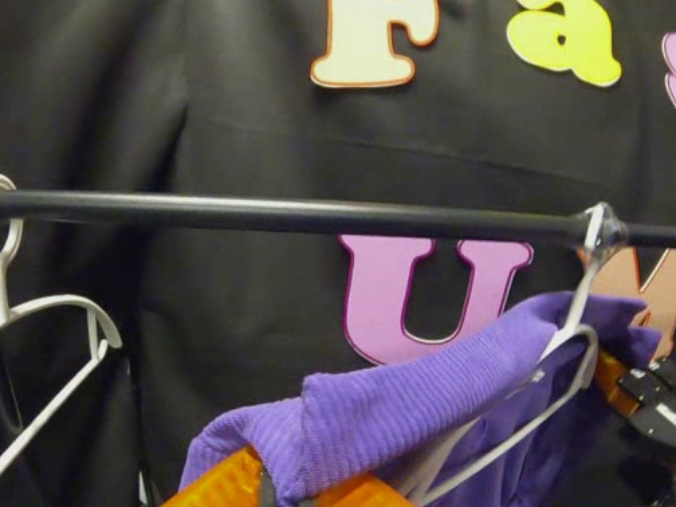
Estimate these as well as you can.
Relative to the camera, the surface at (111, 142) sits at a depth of 50.5 centimeters.
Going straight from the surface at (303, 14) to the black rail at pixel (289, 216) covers 60.2 centimeters.
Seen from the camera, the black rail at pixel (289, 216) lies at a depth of 19.8 centimeters.
